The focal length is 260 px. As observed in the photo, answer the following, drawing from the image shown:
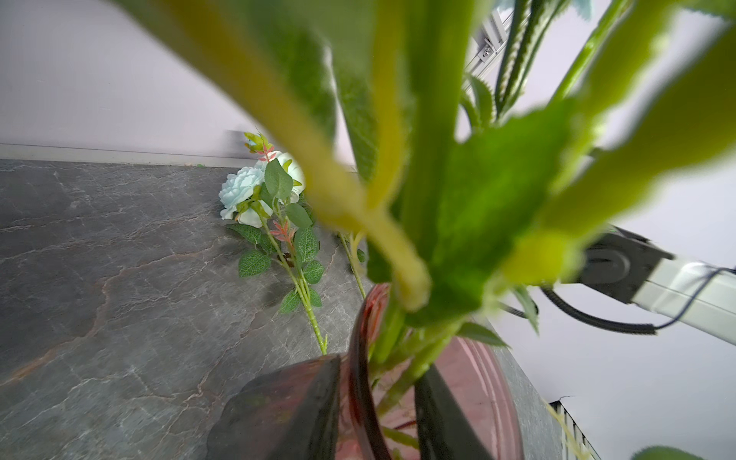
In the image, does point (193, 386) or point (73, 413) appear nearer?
point (73, 413)

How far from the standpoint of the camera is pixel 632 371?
0.531 m

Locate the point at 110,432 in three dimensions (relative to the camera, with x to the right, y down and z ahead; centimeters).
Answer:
(-18.4, 13.6, 18.2)

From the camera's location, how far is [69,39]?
235mm

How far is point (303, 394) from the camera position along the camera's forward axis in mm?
176

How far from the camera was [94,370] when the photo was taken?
0.193 meters

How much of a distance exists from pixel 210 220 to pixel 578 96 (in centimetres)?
36.0

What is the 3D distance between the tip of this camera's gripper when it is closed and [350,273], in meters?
0.332

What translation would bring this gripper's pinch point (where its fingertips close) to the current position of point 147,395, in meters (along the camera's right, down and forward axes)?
(-0.176, 0.074, 0.108)

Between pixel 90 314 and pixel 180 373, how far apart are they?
83 mm

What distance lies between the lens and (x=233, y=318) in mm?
275

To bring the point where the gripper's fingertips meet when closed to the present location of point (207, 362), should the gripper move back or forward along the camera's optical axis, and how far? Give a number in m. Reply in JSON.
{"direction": "forward", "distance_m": 0.144}

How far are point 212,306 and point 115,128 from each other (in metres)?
0.239

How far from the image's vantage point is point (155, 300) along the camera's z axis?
24.0cm

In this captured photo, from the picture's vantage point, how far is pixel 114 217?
25.6cm

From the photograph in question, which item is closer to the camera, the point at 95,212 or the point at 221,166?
the point at 95,212

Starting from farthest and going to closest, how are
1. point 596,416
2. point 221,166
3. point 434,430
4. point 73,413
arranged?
1. point 596,416
2. point 221,166
3. point 73,413
4. point 434,430

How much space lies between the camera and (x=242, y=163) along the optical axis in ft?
1.341

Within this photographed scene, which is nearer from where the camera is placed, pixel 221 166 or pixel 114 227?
pixel 114 227

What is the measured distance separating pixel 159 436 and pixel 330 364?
8.24 inches

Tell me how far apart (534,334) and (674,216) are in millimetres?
336

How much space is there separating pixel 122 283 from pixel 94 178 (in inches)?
4.57

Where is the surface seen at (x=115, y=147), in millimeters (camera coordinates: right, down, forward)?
(-318, -94, 321)

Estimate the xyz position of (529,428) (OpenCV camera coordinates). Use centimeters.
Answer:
(31.0, 36.3, 49.6)

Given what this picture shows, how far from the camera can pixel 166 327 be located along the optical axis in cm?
23.4

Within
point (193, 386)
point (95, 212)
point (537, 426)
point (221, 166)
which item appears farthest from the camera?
point (537, 426)

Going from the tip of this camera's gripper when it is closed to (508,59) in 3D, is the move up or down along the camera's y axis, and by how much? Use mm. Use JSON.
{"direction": "up", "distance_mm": 102}
